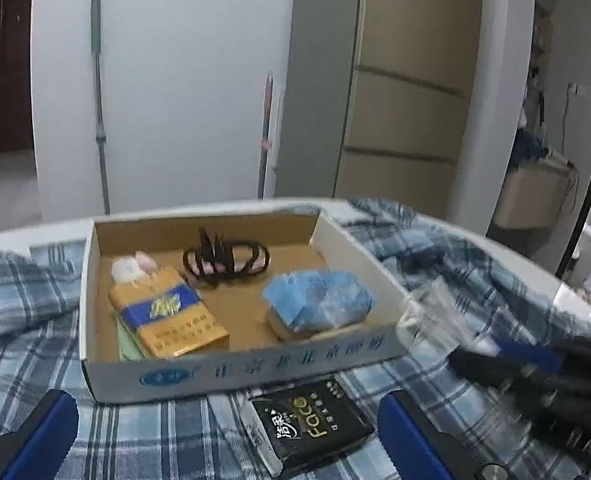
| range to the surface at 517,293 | 348 mm |
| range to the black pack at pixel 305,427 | 186 mm |
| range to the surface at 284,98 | 1457 mm |
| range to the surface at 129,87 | 1179 mm |
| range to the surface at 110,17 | 1037 mm |
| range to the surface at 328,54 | 1130 mm |
